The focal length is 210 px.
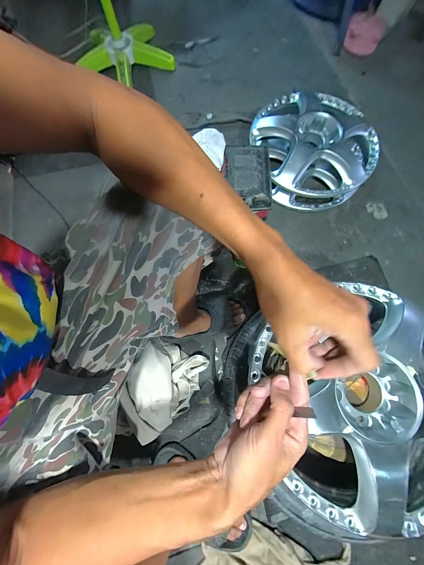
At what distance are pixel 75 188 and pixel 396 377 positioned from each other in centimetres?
116.9

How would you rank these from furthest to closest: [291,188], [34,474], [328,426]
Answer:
[291,188] > [328,426] > [34,474]

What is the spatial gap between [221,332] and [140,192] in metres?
0.489

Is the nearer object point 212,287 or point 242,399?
point 242,399

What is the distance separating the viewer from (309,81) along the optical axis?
957mm

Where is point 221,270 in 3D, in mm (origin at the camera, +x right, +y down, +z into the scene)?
(32, -42, 721)

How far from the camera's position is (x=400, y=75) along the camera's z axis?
91.3 cm

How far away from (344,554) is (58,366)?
816mm

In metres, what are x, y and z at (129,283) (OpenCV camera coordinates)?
(-0.103, 0.002, 0.264)

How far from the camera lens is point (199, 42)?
1017 millimetres

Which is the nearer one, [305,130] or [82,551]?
[82,551]

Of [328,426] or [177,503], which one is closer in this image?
[177,503]

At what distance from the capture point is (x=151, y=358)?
1.814 feet

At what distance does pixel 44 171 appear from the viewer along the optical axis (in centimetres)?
86.4

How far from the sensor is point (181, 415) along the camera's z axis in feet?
2.021

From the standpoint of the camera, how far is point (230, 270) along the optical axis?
2.361 ft

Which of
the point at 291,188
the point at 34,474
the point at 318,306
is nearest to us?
the point at 318,306

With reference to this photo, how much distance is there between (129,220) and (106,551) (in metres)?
0.338

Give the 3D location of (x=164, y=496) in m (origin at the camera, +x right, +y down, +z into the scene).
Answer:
(-0.050, 0.223, 0.221)

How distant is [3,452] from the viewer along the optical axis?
0.226m

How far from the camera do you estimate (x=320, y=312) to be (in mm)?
176

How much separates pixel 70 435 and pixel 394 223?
1.046 m

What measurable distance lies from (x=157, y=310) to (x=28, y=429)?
0.198 meters
